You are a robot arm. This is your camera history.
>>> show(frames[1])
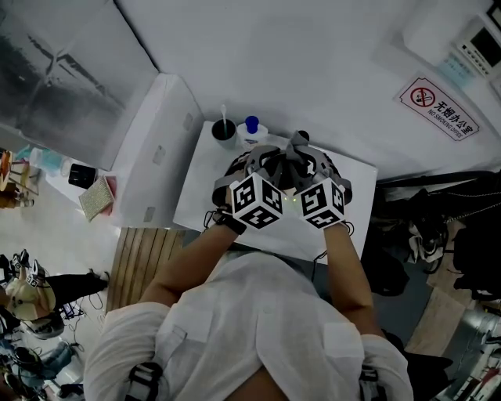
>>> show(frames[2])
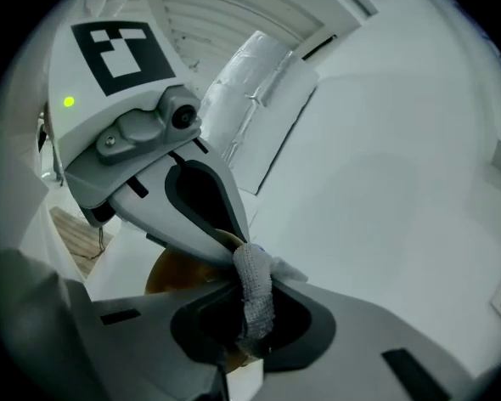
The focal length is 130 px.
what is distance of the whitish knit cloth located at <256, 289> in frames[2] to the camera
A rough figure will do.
About 0.08 m
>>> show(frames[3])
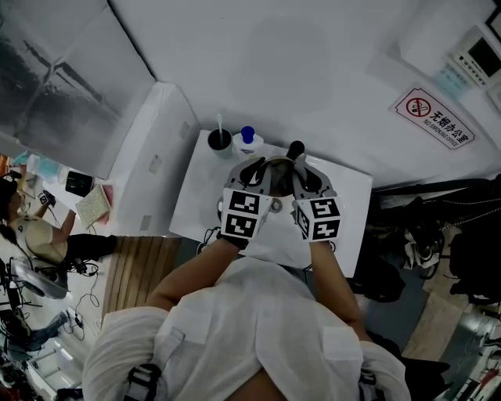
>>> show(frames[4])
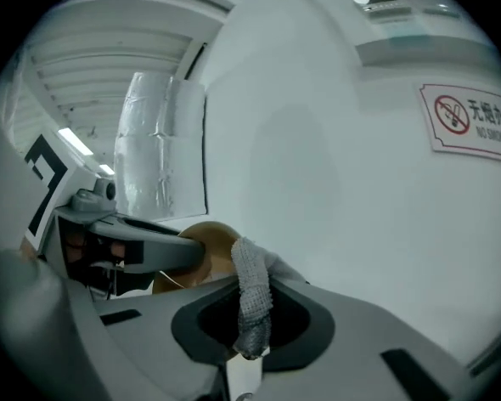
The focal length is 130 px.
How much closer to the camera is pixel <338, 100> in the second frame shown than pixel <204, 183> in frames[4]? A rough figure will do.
0.26 m
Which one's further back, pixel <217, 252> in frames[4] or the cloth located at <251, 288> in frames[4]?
Pixel <217, 252> in frames[4]
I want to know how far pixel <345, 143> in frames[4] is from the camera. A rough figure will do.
About 0.17 m
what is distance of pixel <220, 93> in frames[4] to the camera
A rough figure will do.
About 0.46 m
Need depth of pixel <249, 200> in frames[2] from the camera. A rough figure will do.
About 0.54 m
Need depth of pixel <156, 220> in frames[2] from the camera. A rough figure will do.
About 0.06 m
